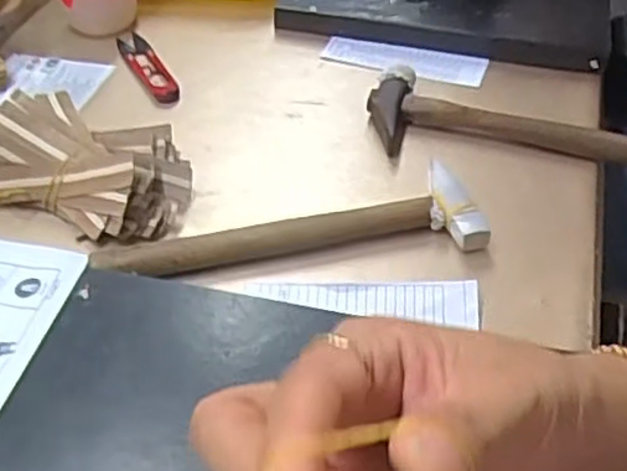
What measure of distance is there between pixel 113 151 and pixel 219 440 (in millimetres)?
379

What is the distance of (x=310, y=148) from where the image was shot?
0.601m

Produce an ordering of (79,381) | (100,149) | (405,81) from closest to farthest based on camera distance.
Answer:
1. (79,381)
2. (100,149)
3. (405,81)

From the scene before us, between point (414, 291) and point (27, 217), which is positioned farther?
point (27, 217)

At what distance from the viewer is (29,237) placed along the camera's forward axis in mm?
534

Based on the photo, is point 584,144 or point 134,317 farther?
point 584,144

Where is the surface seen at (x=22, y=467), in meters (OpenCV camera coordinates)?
(-0.141, 0.113, 0.386)

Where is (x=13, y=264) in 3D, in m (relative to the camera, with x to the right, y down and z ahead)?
(-0.193, 0.019, 0.510)

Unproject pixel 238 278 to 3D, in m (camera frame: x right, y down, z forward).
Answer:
(-0.048, 0.027, 0.500)

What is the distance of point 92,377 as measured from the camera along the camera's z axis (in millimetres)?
425

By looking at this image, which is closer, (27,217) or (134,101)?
(27,217)

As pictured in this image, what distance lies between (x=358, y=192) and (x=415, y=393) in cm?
36.5

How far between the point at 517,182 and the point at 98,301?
307 mm

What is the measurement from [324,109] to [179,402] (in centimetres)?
30.2

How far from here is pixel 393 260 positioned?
0.515 meters

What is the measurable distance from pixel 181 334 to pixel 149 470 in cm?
8.3

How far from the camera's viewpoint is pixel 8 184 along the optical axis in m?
0.542

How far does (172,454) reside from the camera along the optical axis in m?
0.391

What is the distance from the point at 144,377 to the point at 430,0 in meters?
0.456

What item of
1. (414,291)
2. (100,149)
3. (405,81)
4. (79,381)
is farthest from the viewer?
(405,81)

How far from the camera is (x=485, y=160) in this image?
584mm

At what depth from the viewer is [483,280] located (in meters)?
0.500

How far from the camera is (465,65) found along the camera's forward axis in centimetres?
68.0
